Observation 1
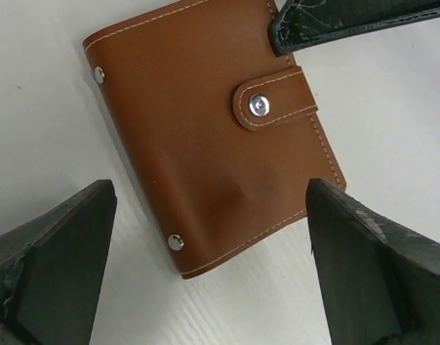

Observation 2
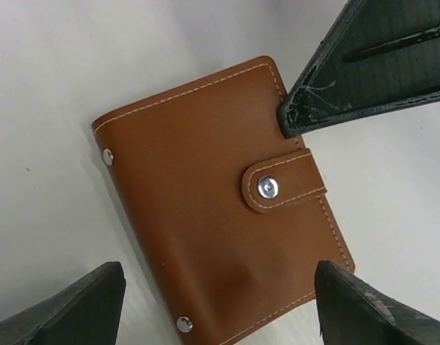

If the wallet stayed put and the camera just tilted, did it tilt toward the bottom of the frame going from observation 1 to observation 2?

No

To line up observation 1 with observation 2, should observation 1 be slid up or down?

Down

